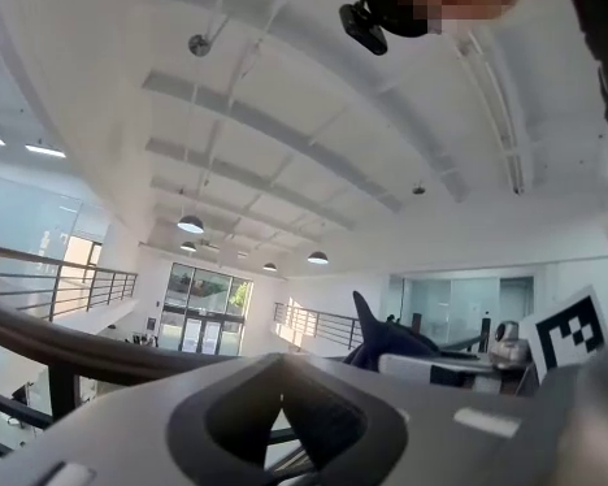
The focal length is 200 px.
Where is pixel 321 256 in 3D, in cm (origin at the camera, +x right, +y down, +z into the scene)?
(40.2, 30.8, 446.3)

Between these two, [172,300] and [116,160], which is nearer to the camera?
[116,160]

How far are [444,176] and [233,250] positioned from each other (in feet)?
19.569

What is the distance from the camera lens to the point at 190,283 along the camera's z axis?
20.433 ft

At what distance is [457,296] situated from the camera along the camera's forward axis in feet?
14.159

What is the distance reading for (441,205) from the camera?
3698 millimetres

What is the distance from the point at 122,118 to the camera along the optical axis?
6.043ft

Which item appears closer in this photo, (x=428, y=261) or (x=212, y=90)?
(x=212, y=90)

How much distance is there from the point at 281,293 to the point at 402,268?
15.142 feet

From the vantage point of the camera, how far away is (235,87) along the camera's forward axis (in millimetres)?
2199

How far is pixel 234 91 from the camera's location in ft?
7.390

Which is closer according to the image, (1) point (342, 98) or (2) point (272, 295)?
(1) point (342, 98)

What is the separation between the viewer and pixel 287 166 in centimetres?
378.3

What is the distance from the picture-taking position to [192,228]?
125.72 inches

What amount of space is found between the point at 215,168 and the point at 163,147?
1126 millimetres

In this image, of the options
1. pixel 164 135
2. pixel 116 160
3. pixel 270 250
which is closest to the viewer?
pixel 116 160

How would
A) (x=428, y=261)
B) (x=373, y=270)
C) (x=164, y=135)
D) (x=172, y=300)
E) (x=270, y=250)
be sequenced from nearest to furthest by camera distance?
1. (x=164, y=135)
2. (x=428, y=261)
3. (x=373, y=270)
4. (x=172, y=300)
5. (x=270, y=250)

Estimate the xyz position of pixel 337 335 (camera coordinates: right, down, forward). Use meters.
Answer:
(0.928, 2.468, 4.896)

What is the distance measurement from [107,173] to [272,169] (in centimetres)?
293.5

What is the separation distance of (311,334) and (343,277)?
2059mm

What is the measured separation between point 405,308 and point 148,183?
303.15 inches

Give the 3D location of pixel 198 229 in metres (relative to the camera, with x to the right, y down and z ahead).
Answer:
(-1.893, -0.276, 3.234)

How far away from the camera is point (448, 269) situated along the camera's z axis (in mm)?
3362
